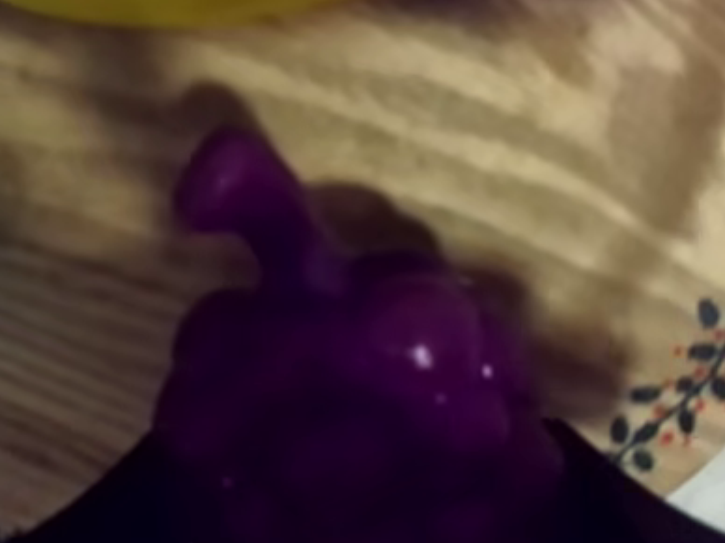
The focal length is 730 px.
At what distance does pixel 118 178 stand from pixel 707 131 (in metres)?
0.124

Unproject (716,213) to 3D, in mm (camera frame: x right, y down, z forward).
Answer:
(78, -13, 146)

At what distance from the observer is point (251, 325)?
109 mm

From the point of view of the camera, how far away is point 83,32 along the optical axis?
129 mm

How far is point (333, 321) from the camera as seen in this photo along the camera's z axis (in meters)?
0.105

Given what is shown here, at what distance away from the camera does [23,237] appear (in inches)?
5.68

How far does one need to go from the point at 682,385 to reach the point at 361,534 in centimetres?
9.5

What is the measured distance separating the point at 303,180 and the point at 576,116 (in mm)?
57

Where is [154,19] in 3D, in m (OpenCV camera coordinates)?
(-0.033, -0.041, 0.108)

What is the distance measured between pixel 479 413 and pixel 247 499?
0.038 m

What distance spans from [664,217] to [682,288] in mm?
17

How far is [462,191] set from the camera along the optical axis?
0.147m

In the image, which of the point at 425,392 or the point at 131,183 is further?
the point at 131,183

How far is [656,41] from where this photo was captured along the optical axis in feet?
0.442

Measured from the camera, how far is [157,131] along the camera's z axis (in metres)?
0.138

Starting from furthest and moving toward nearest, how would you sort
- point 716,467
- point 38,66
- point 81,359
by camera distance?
1. point 716,467
2. point 81,359
3. point 38,66

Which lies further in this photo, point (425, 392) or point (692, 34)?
point (692, 34)

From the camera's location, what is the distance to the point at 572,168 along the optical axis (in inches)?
5.72

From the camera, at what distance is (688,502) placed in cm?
18.7

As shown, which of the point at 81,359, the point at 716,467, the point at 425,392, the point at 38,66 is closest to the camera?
the point at 425,392

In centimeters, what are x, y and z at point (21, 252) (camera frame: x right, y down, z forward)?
(-7.4, -0.5, 14.5)

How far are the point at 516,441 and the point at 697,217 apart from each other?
73 mm
